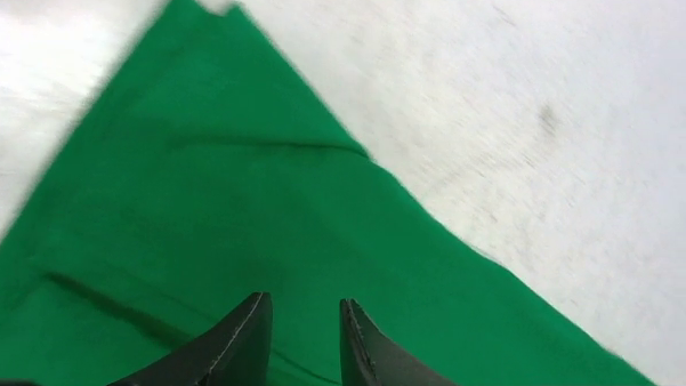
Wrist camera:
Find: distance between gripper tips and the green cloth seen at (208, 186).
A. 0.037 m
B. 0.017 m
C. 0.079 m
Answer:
C.
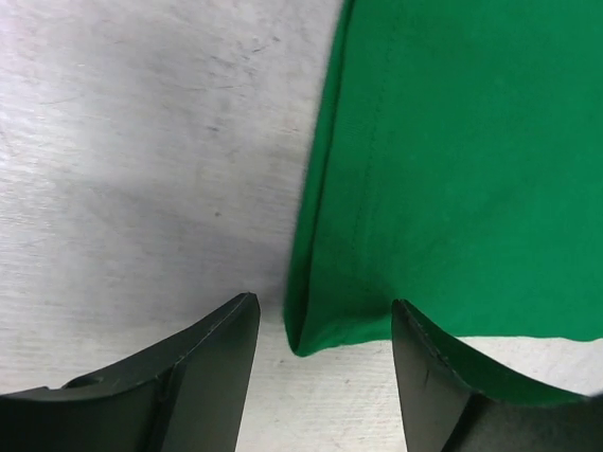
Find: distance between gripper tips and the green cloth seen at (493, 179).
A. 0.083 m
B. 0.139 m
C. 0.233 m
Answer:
A.
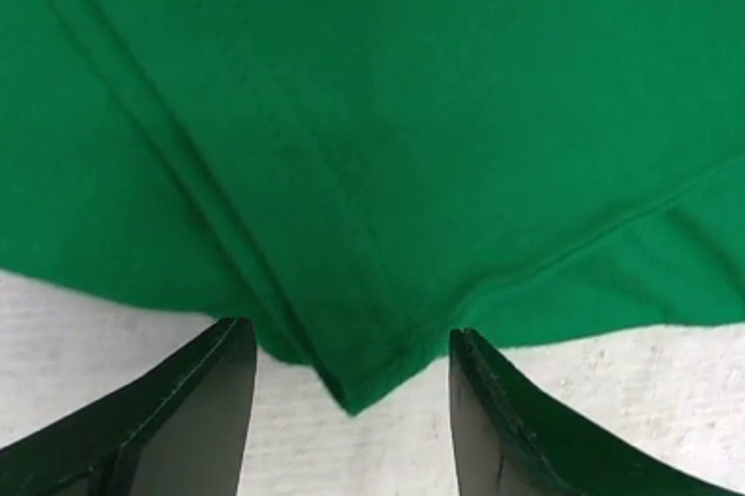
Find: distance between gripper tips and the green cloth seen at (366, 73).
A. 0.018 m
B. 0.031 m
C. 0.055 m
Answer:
C.
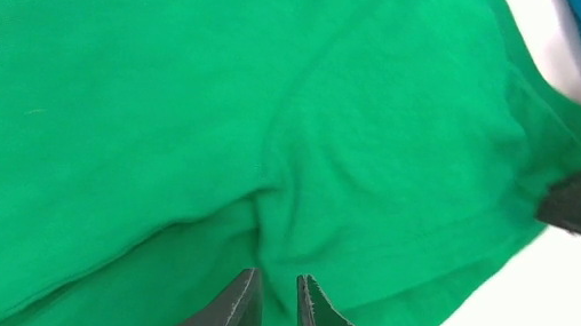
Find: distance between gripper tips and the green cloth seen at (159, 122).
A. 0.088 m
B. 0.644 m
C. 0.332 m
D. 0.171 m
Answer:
A.
